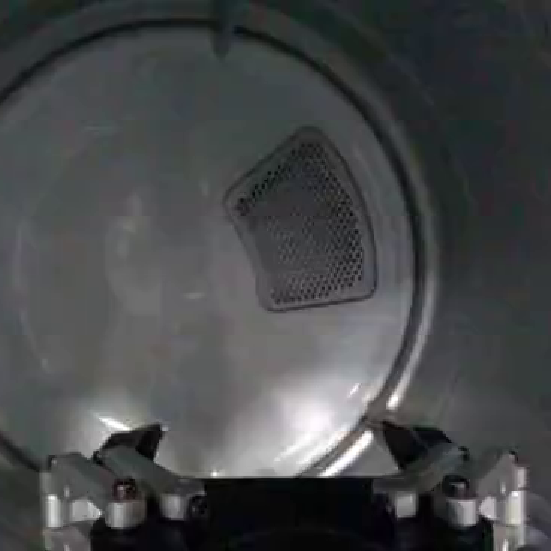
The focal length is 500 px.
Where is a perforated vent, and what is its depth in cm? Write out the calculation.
Position in the image: (306, 223)
Edges: (275, 149), (331, 303)
Span in pixels = √((331 − 275)² + (303 − 149)²) = 164 px
Physical span ≈ 19.3 cm
Distance from the camera = focal length × physical span ÷ span in pixels = 500 × 19.3 ÷ 164 = 58.8 cm
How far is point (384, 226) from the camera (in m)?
0.57
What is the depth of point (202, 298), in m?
0.60
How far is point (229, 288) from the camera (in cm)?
60.1
